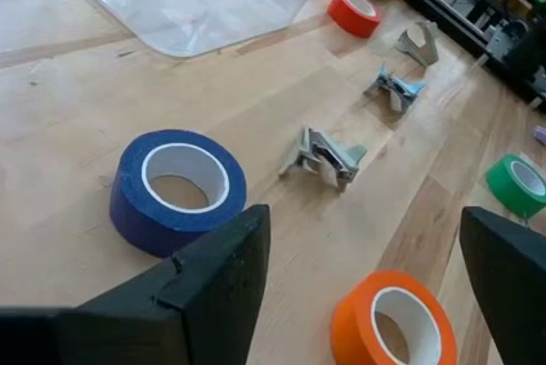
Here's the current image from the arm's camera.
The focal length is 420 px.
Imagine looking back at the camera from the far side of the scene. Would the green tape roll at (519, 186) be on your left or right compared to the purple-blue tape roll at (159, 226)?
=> Left.
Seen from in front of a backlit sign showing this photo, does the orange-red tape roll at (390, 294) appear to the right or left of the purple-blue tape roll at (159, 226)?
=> Right.
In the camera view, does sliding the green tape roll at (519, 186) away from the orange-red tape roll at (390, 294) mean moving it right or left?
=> Right.
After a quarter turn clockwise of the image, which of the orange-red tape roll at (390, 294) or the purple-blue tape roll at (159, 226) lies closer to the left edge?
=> The orange-red tape roll.
